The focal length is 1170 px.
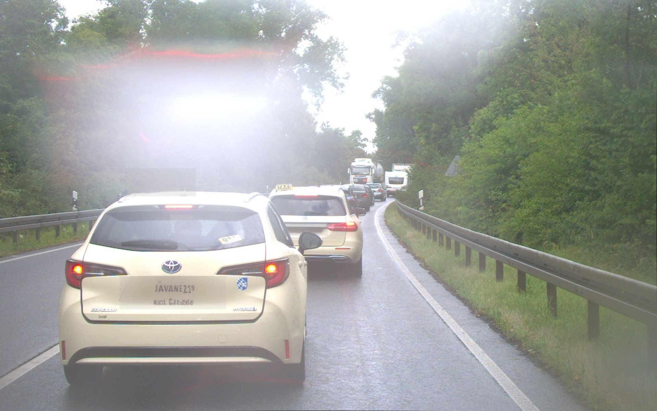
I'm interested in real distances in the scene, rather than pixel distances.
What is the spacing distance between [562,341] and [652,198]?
11.3 metres

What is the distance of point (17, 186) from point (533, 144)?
15.4m

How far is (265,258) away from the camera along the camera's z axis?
7.90m

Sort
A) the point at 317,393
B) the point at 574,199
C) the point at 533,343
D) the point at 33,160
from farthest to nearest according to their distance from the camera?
the point at 33,160, the point at 574,199, the point at 533,343, the point at 317,393

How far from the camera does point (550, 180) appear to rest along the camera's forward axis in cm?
2738

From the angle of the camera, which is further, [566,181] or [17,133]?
[17,133]

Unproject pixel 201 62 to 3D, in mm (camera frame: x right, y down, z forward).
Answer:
(-6973, -7661, 65415)

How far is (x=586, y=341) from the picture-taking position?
10561 mm

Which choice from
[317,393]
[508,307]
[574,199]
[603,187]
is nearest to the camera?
[317,393]

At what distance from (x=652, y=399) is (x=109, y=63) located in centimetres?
4210

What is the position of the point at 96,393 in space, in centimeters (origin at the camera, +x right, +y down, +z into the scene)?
(-155, 129, 793)

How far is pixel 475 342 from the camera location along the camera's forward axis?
11.2 meters

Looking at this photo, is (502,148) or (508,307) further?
(502,148)

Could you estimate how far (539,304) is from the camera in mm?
13876

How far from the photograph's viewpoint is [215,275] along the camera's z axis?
7.71 meters

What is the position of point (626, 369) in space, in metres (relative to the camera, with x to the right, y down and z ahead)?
(2.30, 1.27, 8.97)

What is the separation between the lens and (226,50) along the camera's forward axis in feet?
232

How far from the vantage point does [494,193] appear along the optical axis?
34.9 metres

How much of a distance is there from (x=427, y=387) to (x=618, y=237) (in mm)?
14715

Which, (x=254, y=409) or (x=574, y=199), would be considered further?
(x=574, y=199)

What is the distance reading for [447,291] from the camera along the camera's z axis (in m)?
16.6

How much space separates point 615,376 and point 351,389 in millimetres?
1962

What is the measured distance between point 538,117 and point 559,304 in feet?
79.3
